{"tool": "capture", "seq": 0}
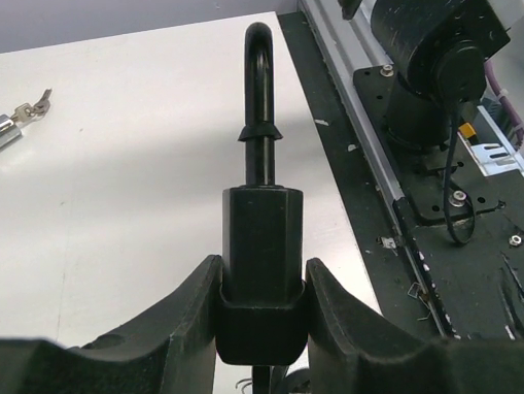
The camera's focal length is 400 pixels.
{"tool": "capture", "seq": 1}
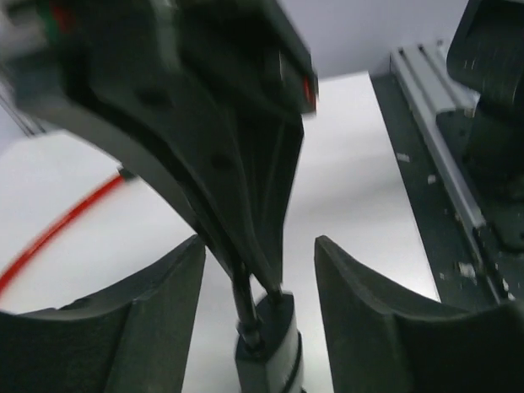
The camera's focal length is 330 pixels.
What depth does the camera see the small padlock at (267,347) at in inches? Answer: roughly 5.9 inches
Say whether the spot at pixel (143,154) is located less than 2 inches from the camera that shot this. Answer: no
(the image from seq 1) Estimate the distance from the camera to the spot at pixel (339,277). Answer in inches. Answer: roughly 4.0 inches
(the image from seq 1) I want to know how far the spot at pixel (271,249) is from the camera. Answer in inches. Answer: roughly 5.8 inches
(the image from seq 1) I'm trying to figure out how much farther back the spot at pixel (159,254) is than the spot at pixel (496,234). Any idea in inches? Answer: roughly 3.4 inches
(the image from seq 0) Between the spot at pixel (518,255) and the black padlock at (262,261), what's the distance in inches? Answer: roughly 10.9 inches
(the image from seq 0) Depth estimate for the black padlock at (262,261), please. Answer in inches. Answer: roughly 4.4 inches
